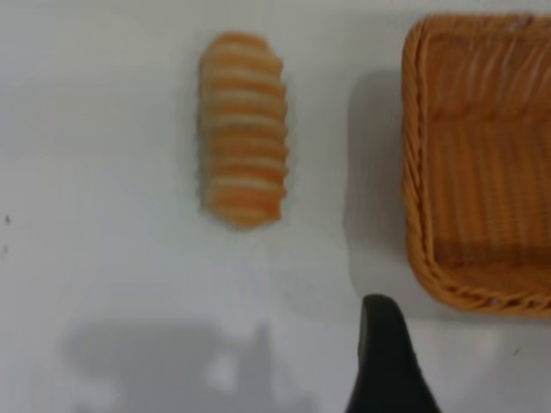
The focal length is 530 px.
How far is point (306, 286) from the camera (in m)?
0.380
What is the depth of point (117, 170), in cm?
37.4
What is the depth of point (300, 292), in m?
0.378
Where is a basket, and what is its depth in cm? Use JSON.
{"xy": [477, 70], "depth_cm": 40.0}
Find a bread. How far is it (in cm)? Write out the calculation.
Position in the image: (242, 105)
Edge pixels: (243, 33), (243, 228)
Size in the image = 228 - 33 = 195 px
Real size ≈ 14.3 cm
Distance from the camera = focal length × real size / size in the image = 530 × 14.3 / 195 = 38.9 cm
